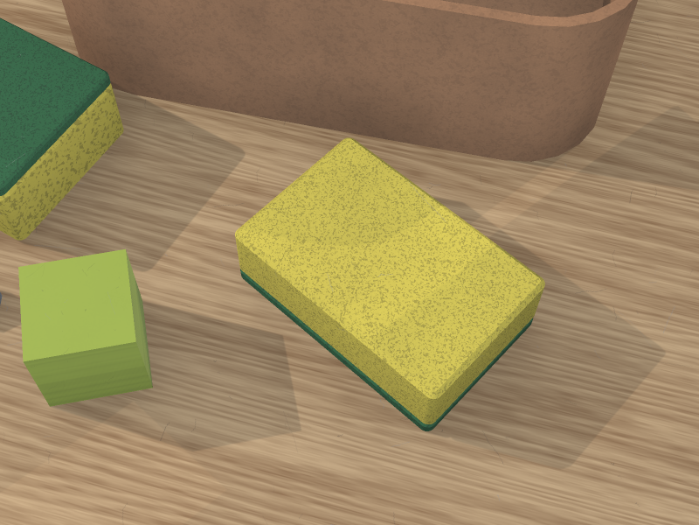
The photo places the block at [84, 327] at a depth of 37.5 cm.
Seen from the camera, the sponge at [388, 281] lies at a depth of 39.4 cm.
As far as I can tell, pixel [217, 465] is 39.1 cm from the camera.
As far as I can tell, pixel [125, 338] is 37.3 cm from the camera.
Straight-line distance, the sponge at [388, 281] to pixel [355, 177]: 5.1 cm.
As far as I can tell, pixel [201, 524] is 37.9 cm from the camera.
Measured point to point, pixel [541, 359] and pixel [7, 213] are 22.7 cm apart.
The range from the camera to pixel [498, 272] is 39.7 cm.
